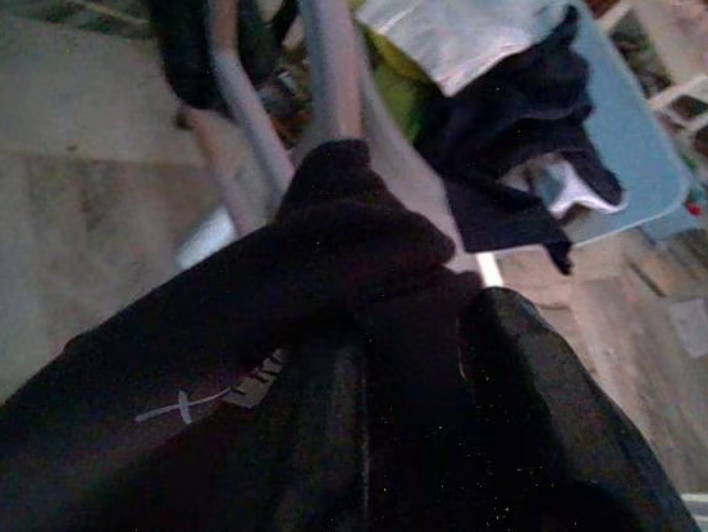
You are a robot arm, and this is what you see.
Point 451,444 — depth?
Around 3.3 in
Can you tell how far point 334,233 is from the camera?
Around 3.5 in
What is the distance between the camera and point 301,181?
Around 4.4 in
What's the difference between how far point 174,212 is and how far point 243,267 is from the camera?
Around 34.1 in
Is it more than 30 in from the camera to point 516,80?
No
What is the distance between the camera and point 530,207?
Around 15.6 in
